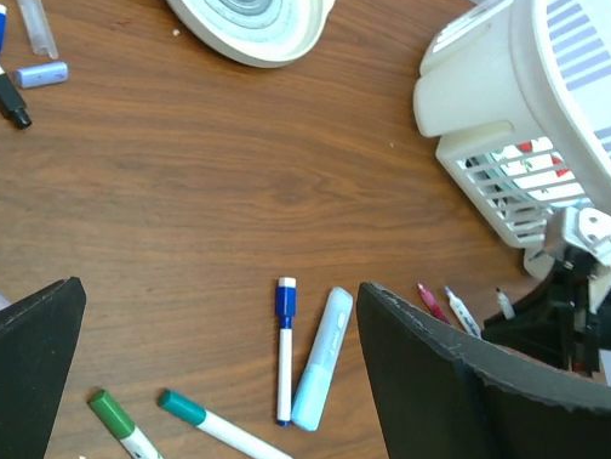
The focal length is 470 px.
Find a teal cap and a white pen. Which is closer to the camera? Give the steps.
Teal cap: pixel (172, 402), depth: about 30.2 cm
White pen: pixel (458, 307), depth: about 51.3 cm
Depths: 30.2 < 51.3
Answer: teal cap
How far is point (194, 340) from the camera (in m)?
0.33
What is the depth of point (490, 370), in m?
0.08
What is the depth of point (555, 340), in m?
0.43
